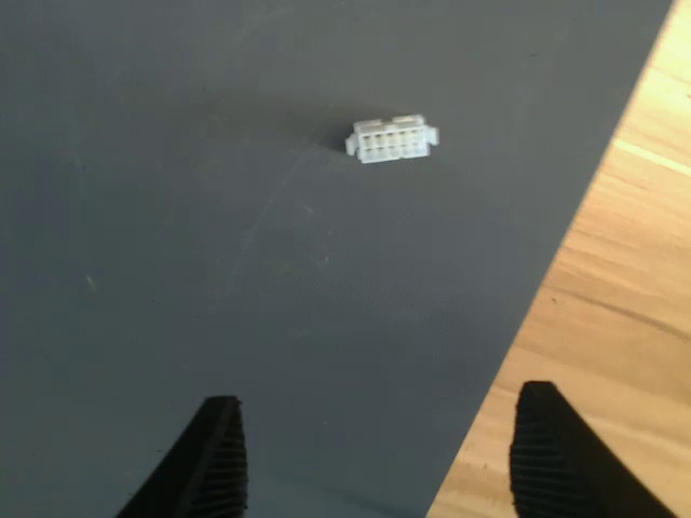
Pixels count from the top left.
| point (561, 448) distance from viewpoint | 10 centimetres. |
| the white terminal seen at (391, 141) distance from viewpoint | 22 centimetres. |
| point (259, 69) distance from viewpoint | 23 centimetres. |
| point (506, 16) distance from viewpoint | 23 centimetres. |
